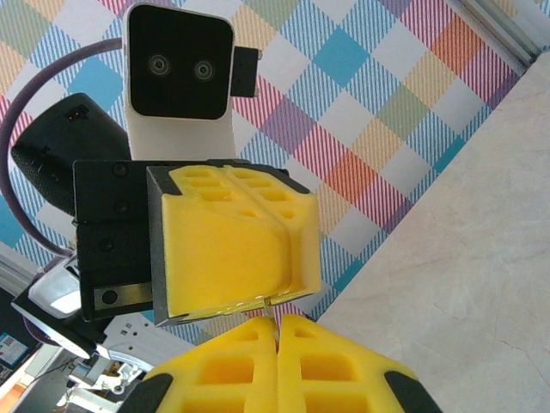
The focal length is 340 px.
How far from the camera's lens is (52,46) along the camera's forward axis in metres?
0.65

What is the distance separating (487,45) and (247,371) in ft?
2.85

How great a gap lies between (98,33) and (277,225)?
2.429ft

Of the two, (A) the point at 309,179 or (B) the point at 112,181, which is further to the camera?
(A) the point at 309,179

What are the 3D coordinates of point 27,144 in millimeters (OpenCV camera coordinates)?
(-139, -36, 191)

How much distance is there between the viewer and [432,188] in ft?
2.15

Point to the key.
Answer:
[270, 313]

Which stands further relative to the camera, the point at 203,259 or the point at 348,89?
the point at 348,89

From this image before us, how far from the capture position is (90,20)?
25.29 inches

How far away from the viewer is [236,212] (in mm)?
88

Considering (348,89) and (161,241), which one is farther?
(348,89)

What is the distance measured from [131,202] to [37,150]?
0.10 meters

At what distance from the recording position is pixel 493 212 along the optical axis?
47.9 cm

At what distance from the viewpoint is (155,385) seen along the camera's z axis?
61 millimetres

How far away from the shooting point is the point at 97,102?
0.66 m

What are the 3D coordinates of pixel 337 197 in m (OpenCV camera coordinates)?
(0.145, -0.022, 0.739)

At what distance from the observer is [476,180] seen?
1.829 ft

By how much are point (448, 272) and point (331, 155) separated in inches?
13.39
